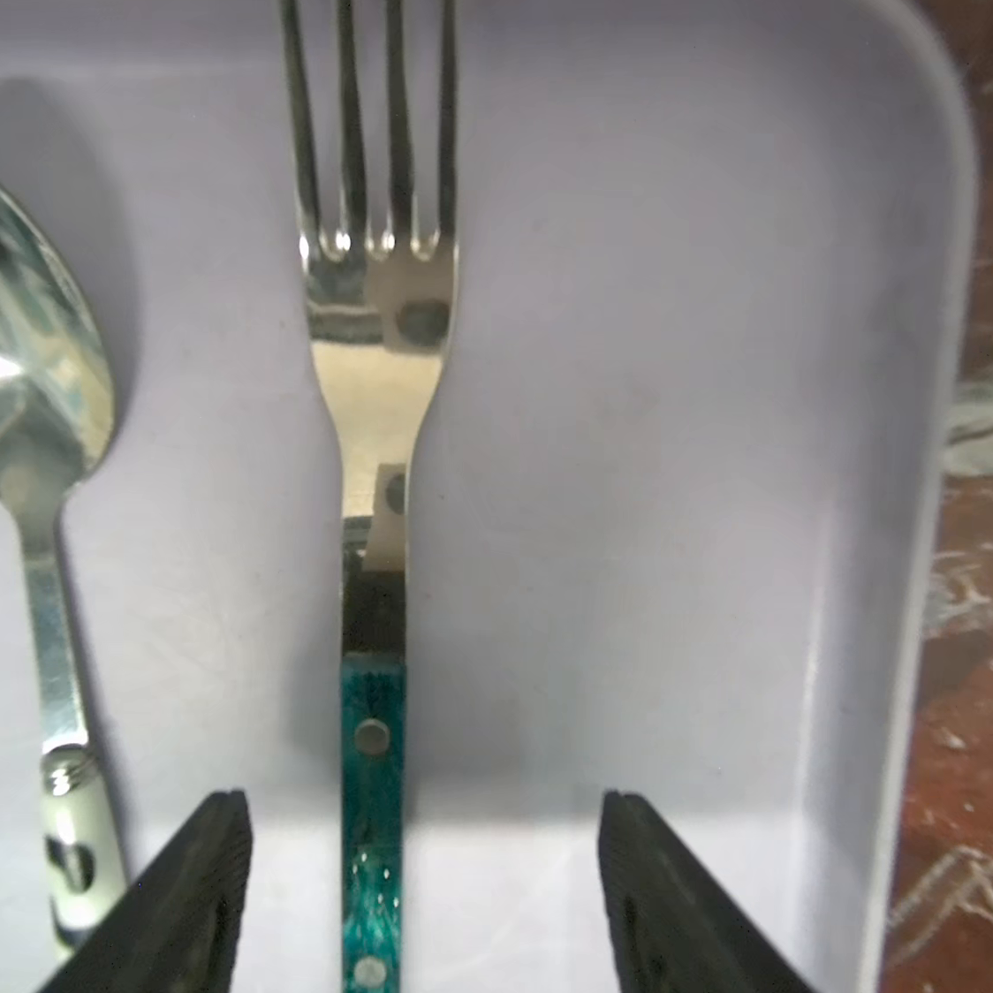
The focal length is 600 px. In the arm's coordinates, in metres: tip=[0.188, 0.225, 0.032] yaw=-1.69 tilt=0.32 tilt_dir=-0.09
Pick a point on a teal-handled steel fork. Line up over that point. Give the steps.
Teal-handled steel fork: at (374, 375)
Spot straight below the gripper: (425, 752)
Gap right in the picture ≈ -0.009 m
Gap up in the picture ≈ 0.066 m
Picture right, in the arm's axes = (cos(yaw), sin(yaw)) = (cos(-1.69), sin(-1.69)) = (-0.119, -0.993)
Picture up, in the arm's axes = (-sin(yaw), cos(yaw)) = (0.993, -0.119)
Move = gap right × picture right + gap up × picture up = -0.009 × (-0.119, -0.993) + 0.066 × (0.993, -0.119) = (0.067, 0.001) m
Target = tip + move = (0.188, 0.225) + (0.067, 0.001) = (0.255, 0.226) m
Distance to move = √(0.067² + 0.001²) = 0.067 m
Lined up before the move (within 0.02 m)? 0.067 ≥ 0.02, so no
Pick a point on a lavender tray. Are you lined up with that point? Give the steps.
Lavender tray: at (687, 422)
Spot straight below the gripper: (425, 752)
Gap right in the picture ≈ 0.045 m
Gap up in the picture ≈ 0.060 m
Picture right, in the arm's axes = (cos(yaw), sin(yaw)) = (cos(-1.69), sin(-1.69)) = (-0.119, -0.993)
Picture up, in the arm's axes = (-sin(yaw), cos(yaw)) = (0.993, -0.119)
Move = gap right × picture right + gap up × picture up = 0.045 × (-0.119, -0.993) + 0.060 × (0.993, -0.119) = (0.054, -0.052) m
Target = tip + move = (0.188, 0.225) + (0.054, -0.052) = (0.242, 0.173) m
Distance to move = √(0.054² + (-0.052)²) = 0.075 m
Lined up (within 0.02 m)? 0.075 ≥ 0.02, so no
